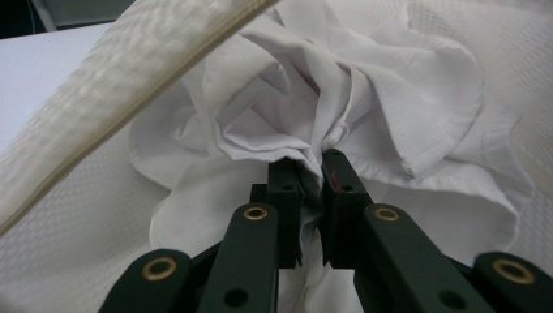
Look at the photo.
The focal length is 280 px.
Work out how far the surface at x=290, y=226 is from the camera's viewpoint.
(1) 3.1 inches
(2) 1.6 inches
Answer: 1
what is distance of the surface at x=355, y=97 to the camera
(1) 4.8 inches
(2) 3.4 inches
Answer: 1
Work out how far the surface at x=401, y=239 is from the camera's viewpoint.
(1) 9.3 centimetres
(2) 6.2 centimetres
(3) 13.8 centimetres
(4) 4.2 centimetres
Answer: 2
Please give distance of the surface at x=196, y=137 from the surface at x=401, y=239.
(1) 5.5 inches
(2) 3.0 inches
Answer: 1
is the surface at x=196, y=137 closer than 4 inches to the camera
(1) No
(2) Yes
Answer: 1
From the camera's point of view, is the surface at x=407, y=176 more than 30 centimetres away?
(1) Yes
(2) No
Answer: 2
